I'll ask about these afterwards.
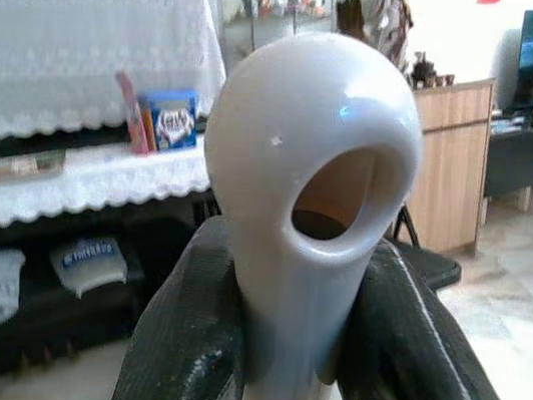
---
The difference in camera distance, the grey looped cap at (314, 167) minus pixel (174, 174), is -1087 millimetres.
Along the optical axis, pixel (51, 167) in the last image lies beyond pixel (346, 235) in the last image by 960 millimetres.
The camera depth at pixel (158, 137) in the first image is 1181 millimetres.
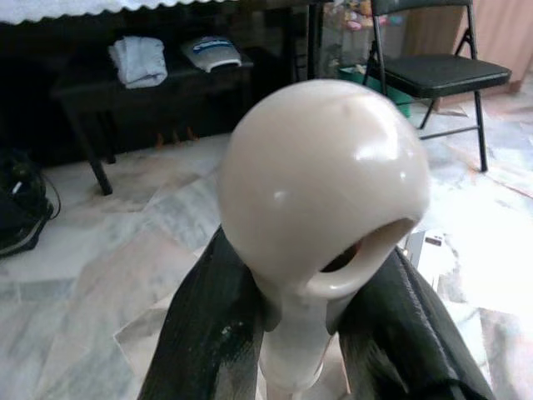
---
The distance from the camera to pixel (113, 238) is 1157 millimetres.
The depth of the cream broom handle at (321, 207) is 56 millimetres.
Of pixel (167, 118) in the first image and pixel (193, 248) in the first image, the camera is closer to pixel (193, 248) in the first image.
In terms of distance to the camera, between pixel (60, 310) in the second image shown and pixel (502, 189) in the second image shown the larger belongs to pixel (502, 189) in the second image shown.
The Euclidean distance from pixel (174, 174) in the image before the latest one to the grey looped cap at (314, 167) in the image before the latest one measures 1122 millimetres.
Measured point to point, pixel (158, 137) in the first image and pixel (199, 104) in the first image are 254 millimetres apart.
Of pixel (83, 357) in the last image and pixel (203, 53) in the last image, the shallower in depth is pixel (83, 357) in the last image.
